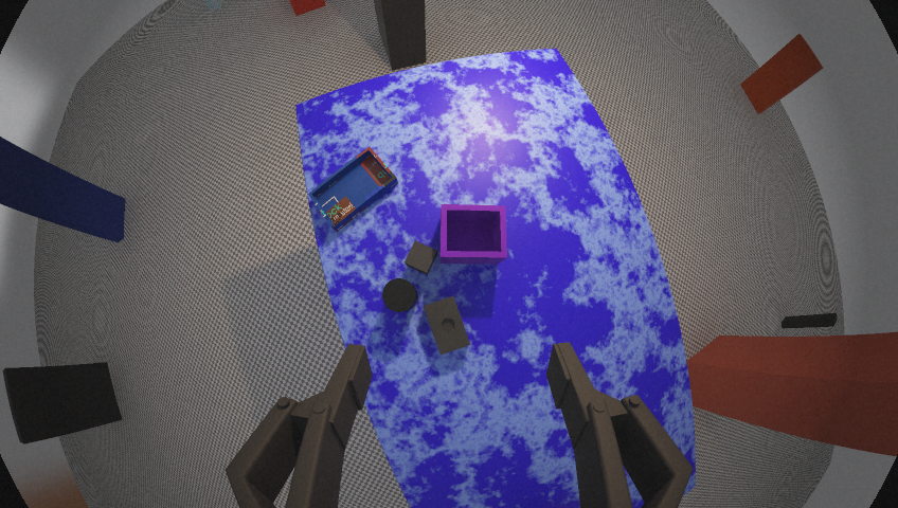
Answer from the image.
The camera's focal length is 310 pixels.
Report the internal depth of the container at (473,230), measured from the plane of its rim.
2.3 in
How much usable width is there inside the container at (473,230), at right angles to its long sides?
2.3 in
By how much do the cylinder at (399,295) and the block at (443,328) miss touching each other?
0.5 in
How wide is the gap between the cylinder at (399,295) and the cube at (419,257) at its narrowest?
0.9 in
